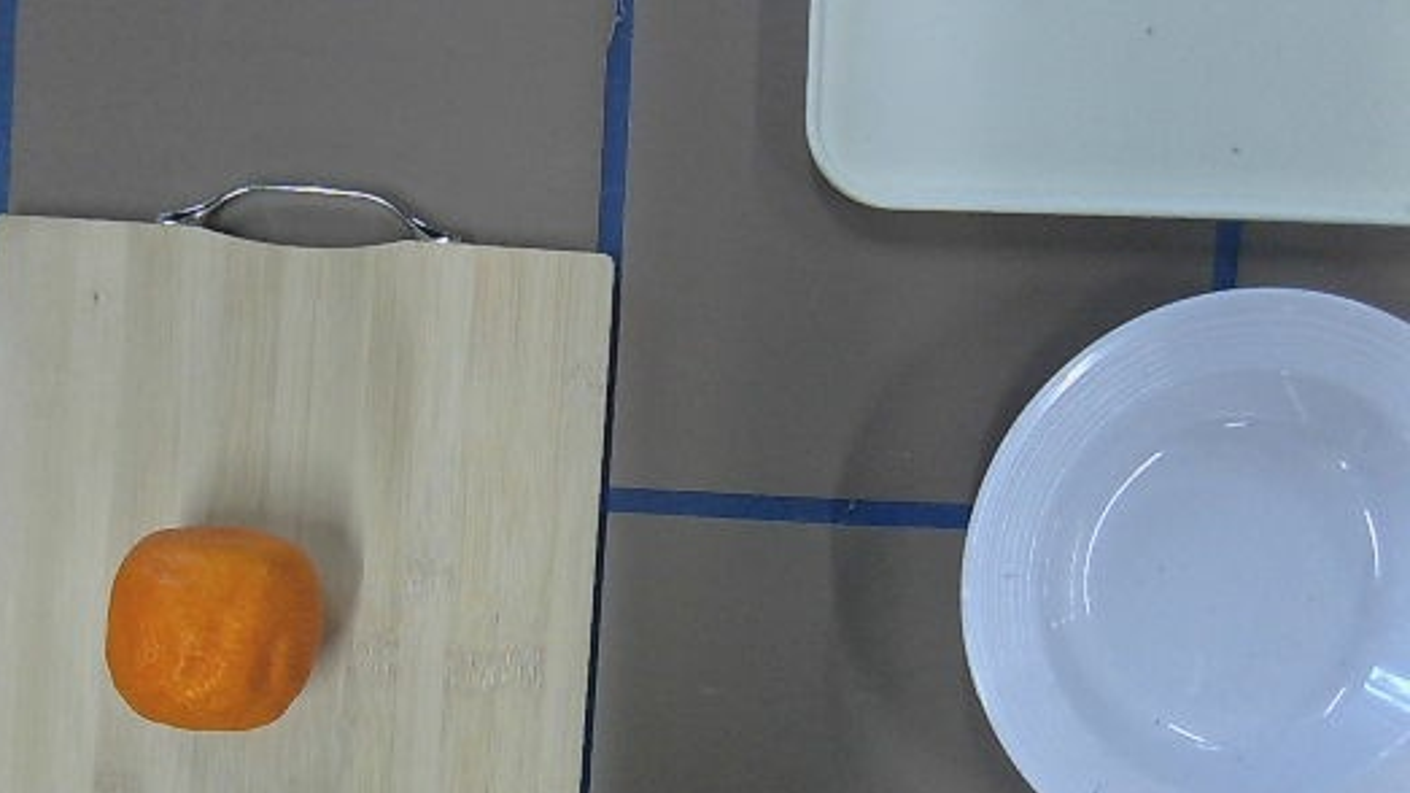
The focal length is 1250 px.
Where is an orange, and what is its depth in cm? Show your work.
Pixel: (214, 627)
Opposite edges: (106, 628), (322, 628)
Span in the image = 322 - 106 = 216 px
True span ≈ 7.3 cm
Distance = focal length * true span / span in the image = 1250 * 7.3 / 216 = 42.2 cm
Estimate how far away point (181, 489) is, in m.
0.490
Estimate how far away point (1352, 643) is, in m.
0.487
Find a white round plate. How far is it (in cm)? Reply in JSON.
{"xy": [1184, 578], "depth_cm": 48.6}
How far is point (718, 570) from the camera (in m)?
0.495
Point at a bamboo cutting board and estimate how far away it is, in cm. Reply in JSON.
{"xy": [389, 405], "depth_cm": 48.8}
